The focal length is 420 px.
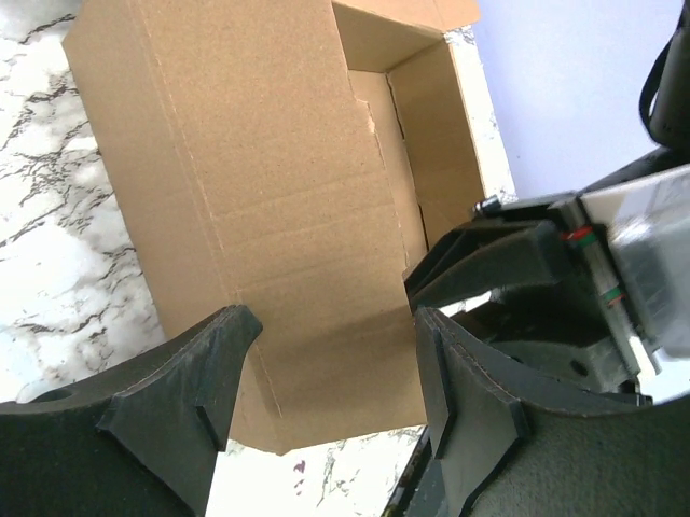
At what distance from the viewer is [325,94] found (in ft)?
0.45

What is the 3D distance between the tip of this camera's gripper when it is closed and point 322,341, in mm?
10

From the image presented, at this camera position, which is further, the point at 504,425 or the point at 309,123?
the point at 309,123

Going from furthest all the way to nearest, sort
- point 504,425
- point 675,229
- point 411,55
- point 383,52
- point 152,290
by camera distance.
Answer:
point 411,55 > point 383,52 > point 152,290 > point 675,229 > point 504,425

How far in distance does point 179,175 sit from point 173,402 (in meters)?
0.09

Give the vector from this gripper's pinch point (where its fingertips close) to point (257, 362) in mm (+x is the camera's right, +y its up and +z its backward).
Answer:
(-27, -17, -4)

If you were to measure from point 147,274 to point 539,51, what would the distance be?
1.861 ft

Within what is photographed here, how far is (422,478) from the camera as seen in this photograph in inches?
14.13

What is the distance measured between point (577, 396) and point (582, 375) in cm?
10.8

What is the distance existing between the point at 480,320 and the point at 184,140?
16.1 cm

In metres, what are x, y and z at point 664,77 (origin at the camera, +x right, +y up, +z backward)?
(0.127, 0.075, -0.168)

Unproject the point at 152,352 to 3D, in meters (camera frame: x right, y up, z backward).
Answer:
(-0.046, -0.021, -0.099)

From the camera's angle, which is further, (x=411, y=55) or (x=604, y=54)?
(x=604, y=54)

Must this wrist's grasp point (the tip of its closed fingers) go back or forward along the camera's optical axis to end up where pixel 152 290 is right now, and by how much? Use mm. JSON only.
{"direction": "forward", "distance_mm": 40}

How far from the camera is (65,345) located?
16.3 centimetres

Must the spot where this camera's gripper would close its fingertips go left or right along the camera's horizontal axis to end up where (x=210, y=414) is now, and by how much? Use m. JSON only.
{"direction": "left", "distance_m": 0.030}

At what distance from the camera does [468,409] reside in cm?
8.9

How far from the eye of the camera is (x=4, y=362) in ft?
0.49

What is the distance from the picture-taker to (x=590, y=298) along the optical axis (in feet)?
0.52

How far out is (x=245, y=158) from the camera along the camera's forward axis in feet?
0.46

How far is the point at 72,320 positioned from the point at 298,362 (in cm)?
9.3

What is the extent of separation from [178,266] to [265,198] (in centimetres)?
5.1

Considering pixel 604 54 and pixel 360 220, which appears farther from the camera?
pixel 604 54

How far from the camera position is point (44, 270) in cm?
16.0

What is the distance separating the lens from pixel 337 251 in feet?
0.48

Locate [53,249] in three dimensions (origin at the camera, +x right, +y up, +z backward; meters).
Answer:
(-0.115, 0.006, -0.163)

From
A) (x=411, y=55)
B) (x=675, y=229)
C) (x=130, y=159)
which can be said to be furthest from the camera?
(x=411, y=55)
